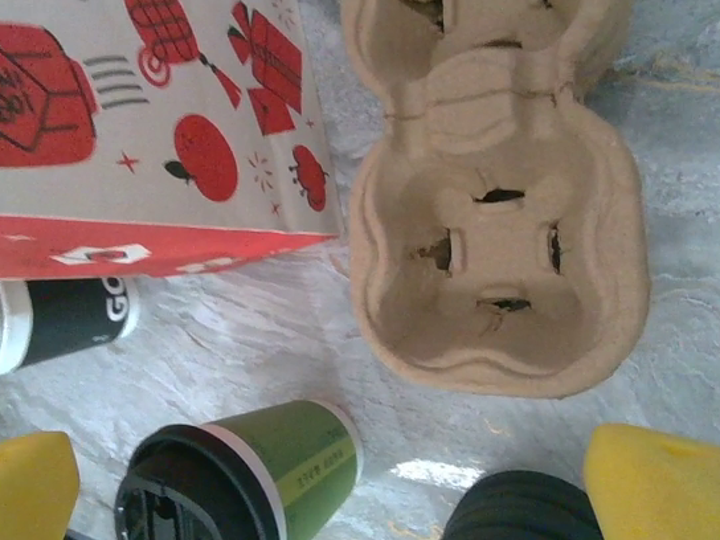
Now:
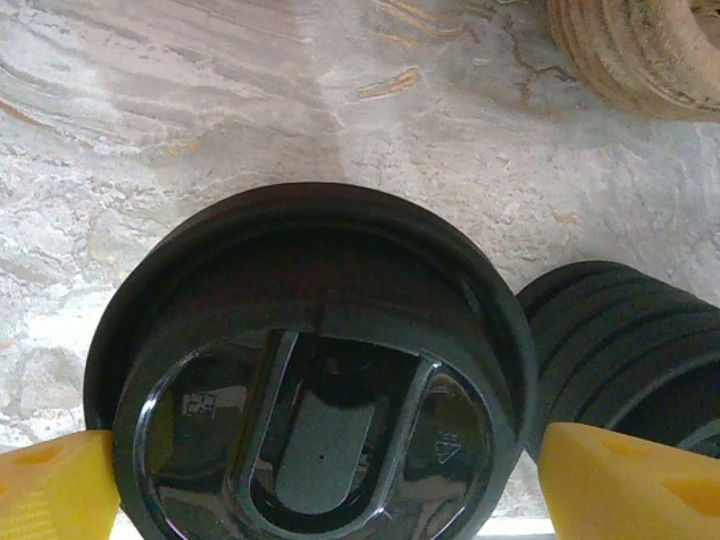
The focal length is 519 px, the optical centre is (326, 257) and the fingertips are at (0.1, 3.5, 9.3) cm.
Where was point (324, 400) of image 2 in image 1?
[160, 515]
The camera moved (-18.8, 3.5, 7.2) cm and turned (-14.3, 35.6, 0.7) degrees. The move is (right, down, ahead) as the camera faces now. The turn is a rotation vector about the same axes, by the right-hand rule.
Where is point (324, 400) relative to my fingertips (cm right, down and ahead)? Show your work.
Match in image 1: (160, 515)
Lens distortion: small
With the camera's turn undone = (160, 515) rotated by (14.3, -35.6, -0.7) degrees = (-303, 461)
Parallax in x = -303 − 324 = -627 px
Pixels from centre = -303 − 326 = -629 px
Depth = (focal length × move right − pixels from centre × move ahead) ÷ parallax = (519 × (-18.8) − (-629) × 7.2) ÷ (-627) = (-9757.2 − (-4528.8)) ÷ (-627) = -5228.4 ÷ (-627) = 8.3 cm
Right of the camera = (x − centre x) × depth ÷ focal length = (324 − 326) × 8.3 ÷ 519 = 0.0 cm
Down from the camera = (y − centre y) × depth ÷ focal length = (400 − 257) × 8.3 ÷ 519 = 2.3 cm
From the fingertips = (right, down, depth) − fingertips = (0.0, 2.3, 8.3) − (0.1, 3.5, 9.3) = (-0.1, -1.2, -1.0) cm
If I closed now, would that point be between the fingertips? maybe
